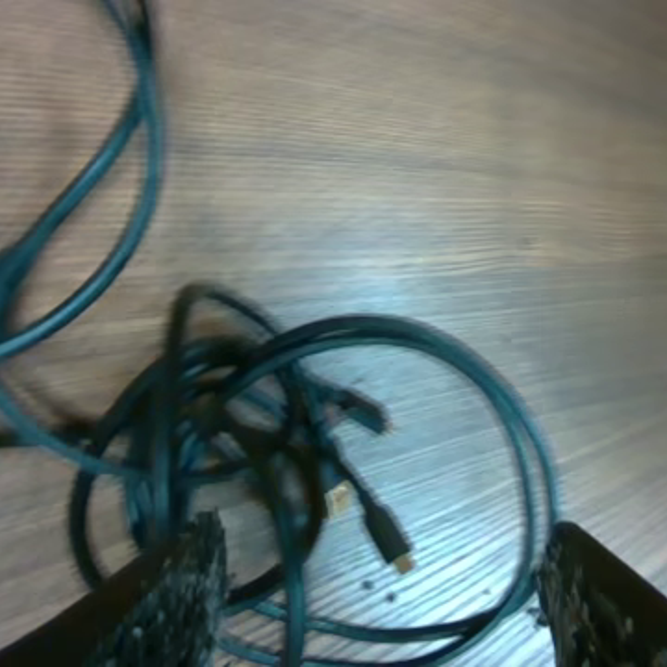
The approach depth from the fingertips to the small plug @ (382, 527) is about 13.0 cm.
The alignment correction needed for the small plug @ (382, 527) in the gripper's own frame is 0.4 cm left and 12.1 cm down.
